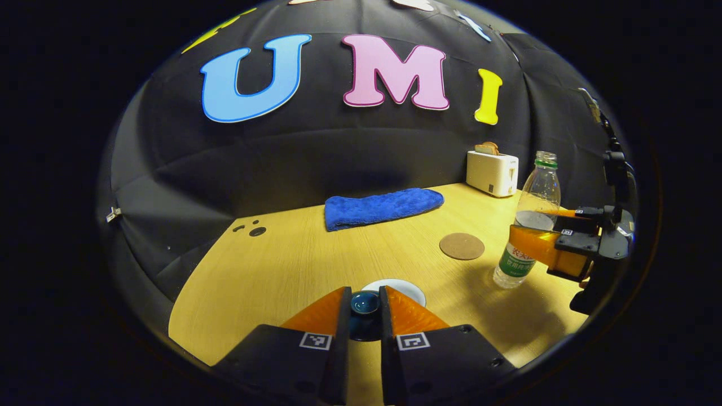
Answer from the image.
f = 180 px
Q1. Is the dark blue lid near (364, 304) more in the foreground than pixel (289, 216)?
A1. Yes

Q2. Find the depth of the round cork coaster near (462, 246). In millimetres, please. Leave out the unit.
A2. 308

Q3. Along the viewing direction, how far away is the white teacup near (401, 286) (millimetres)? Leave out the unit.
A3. 196

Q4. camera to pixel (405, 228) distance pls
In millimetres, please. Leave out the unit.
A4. 408

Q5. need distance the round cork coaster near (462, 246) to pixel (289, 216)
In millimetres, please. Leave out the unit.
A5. 476

